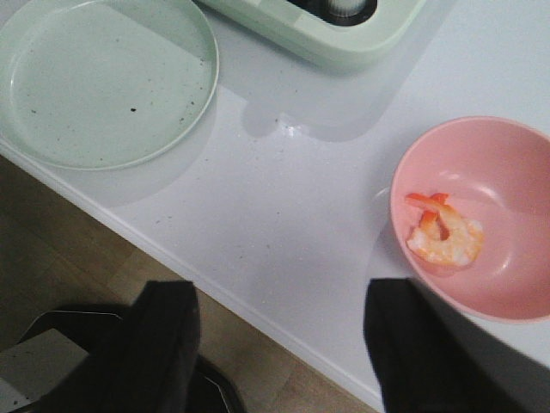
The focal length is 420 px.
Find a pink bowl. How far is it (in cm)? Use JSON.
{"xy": [490, 163], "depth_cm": 31.2}
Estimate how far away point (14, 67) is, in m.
0.355
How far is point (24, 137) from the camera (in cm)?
33.4
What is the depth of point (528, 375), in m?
0.070
